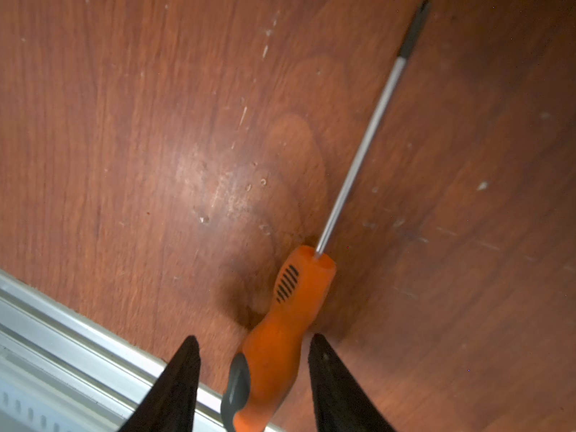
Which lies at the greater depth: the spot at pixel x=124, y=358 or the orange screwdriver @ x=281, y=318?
The spot at pixel x=124, y=358
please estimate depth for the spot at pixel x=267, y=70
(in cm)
7.7 cm
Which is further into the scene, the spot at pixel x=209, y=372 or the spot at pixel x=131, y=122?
The spot at pixel x=209, y=372
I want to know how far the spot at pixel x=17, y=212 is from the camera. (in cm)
10.6 cm
